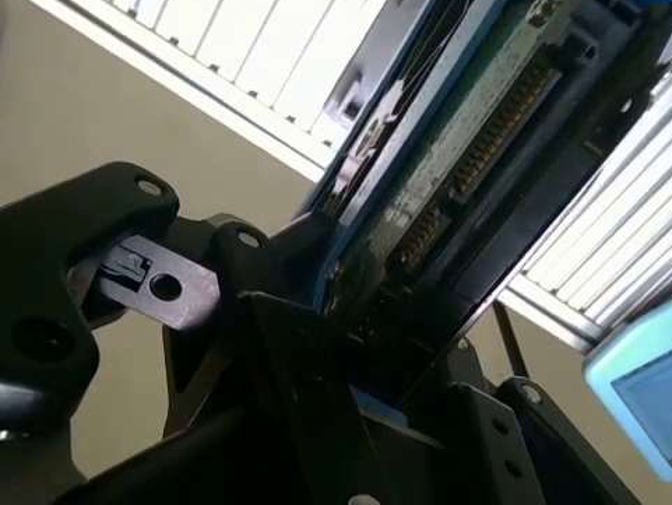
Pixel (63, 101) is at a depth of 136.5 cm.
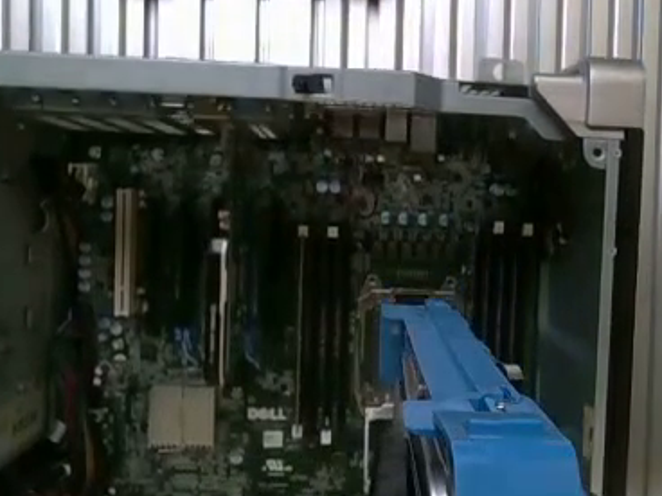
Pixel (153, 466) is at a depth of 50.8 cm.
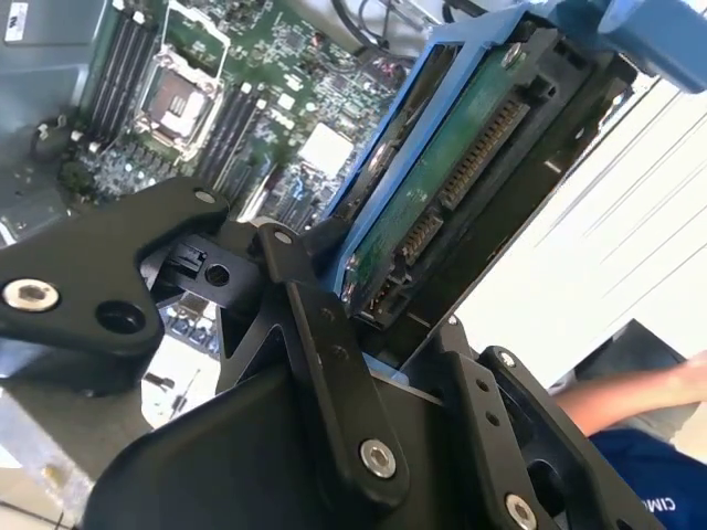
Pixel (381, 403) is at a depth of 7.2 cm.
